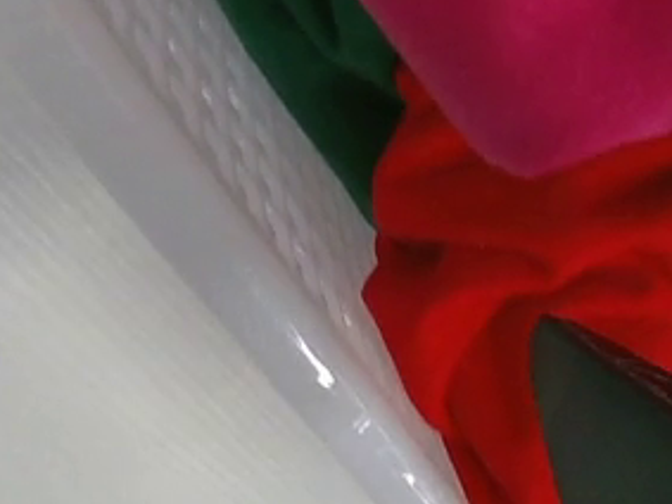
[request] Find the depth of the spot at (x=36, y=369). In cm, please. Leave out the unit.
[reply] 27.4
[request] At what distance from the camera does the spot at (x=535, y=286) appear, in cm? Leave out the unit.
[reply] 18.9
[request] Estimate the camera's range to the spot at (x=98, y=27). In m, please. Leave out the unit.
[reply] 0.121
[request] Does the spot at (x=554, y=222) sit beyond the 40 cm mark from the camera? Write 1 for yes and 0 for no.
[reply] 0
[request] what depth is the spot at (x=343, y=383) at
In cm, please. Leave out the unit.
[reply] 17.1
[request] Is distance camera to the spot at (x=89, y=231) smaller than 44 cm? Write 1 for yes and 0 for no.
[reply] 1
